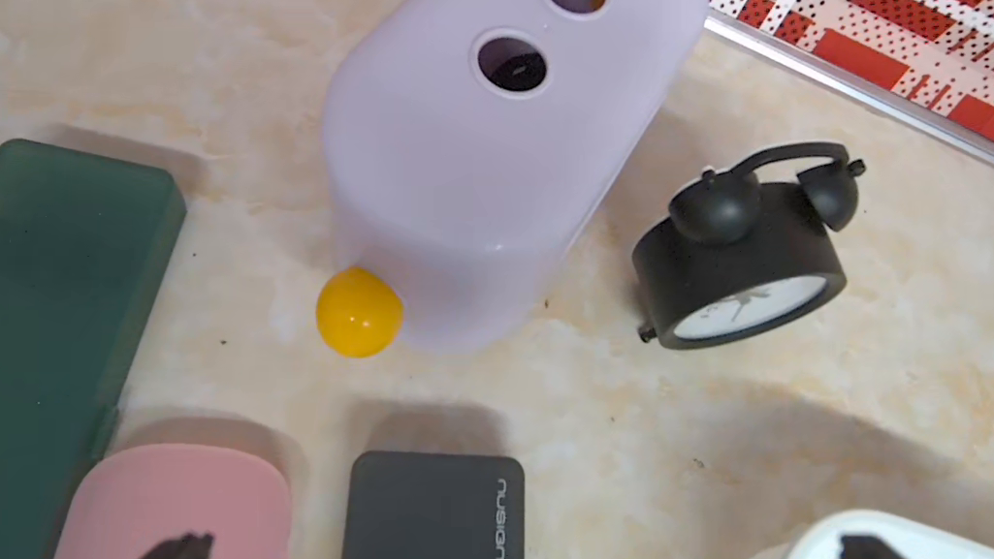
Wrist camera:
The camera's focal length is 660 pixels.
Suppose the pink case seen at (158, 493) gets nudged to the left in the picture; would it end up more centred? no
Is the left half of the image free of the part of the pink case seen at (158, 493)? no
